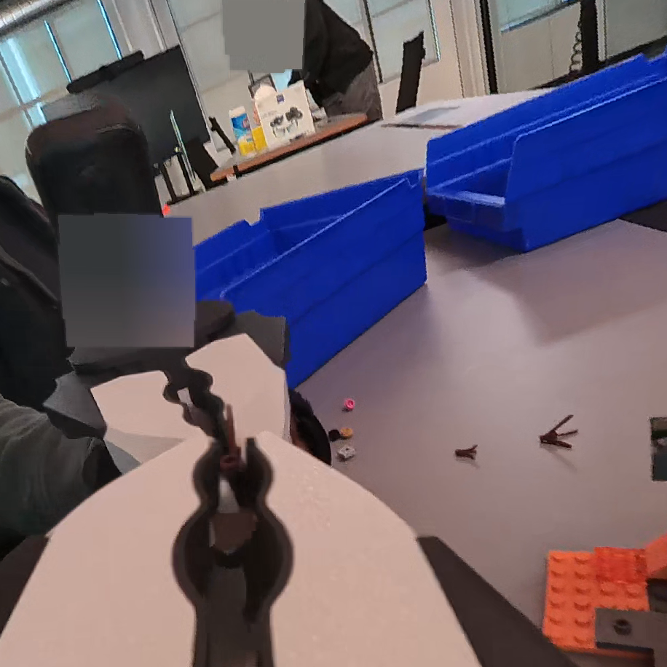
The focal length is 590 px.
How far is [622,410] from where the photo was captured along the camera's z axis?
33.9cm

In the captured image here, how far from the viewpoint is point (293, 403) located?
291mm

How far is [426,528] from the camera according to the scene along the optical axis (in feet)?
0.927

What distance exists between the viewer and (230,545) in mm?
189

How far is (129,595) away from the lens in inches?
2.89

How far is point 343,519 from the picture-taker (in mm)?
96

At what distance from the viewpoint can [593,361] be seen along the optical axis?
1.305 ft

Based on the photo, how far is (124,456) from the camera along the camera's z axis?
0.166 meters
